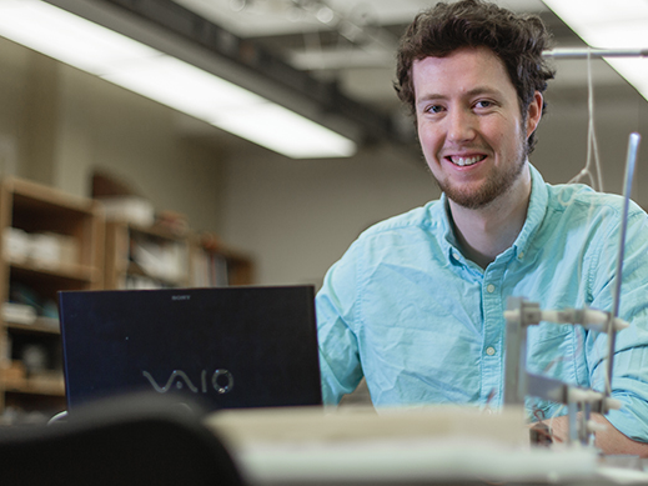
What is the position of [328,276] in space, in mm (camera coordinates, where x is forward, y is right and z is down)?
(1875, 9, 60)

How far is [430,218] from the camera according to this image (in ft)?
6.02

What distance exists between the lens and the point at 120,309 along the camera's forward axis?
51.3 inches

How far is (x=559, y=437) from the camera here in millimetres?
1151

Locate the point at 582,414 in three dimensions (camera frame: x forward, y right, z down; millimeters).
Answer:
(984, 245, 162)

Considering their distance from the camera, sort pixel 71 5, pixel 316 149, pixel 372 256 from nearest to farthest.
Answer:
pixel 372 256 → pixel 71 5 → pixel 316 149

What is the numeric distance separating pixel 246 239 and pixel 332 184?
0.81 metres

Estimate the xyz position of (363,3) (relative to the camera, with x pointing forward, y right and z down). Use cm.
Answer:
(560, 21, -127)

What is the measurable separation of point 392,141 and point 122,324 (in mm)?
5897

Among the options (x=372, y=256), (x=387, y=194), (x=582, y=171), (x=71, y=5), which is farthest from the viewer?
(x=387, y=194)

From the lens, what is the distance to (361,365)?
1.80 meters

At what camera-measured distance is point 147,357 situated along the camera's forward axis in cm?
128

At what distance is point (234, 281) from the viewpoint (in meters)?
7.96

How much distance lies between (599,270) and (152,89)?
3.75 m

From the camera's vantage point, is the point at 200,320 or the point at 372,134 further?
the point at 372,134

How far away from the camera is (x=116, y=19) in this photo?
4.15 m

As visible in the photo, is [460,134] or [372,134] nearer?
[460,134]

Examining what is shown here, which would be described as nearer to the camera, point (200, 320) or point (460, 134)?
point (200, 320)

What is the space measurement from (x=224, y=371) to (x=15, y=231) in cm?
444

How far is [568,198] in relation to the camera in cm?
175

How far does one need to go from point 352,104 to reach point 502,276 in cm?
479

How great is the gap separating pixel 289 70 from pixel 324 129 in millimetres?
699

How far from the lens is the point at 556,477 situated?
0.61m
